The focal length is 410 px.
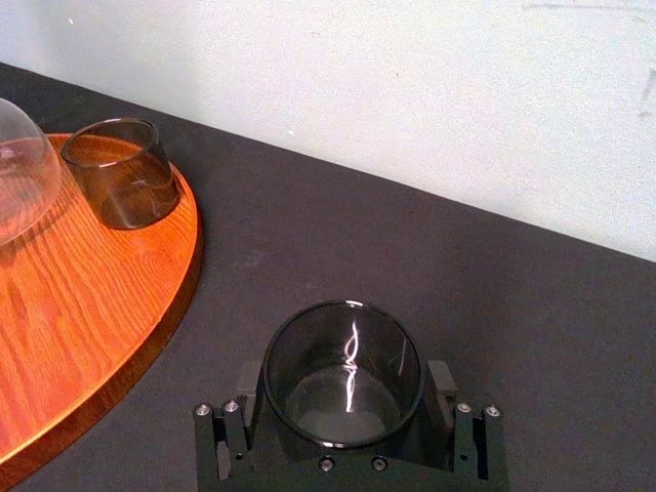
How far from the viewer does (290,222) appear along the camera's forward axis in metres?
0.314

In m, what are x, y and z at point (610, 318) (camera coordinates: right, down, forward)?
(0.172, 0.040, 0.245)

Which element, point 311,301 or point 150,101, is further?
point 150,101

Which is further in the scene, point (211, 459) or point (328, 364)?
point (328, 364)

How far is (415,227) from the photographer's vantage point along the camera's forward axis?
308mm

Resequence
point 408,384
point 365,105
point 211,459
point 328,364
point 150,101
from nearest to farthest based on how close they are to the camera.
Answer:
point 211,459
point 408,384
point 328,364
point 365,105
point 150,101

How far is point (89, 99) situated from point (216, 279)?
0.367 m

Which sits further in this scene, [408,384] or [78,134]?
[78,134]

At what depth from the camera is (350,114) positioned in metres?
0.344

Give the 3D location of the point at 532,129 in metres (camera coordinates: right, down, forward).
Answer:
(0.140, -0.085, 0.278)

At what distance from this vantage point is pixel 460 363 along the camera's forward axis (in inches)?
8.89

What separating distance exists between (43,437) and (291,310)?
0.138 meters

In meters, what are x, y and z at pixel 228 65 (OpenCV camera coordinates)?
(-0.097, -0.177, 0.378)

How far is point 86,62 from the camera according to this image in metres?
0.486

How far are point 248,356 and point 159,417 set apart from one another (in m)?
0.055

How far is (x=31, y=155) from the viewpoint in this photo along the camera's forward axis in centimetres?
29.3

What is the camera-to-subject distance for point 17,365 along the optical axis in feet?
0.745

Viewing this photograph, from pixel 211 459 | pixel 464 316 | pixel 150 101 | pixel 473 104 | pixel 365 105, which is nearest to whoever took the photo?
pixel 211 459

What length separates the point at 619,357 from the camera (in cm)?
22.6

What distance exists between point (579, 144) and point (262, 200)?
0.235 m

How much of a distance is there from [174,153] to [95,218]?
10.9 cm

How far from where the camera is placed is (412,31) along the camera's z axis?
278mm

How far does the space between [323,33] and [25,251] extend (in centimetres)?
27.7
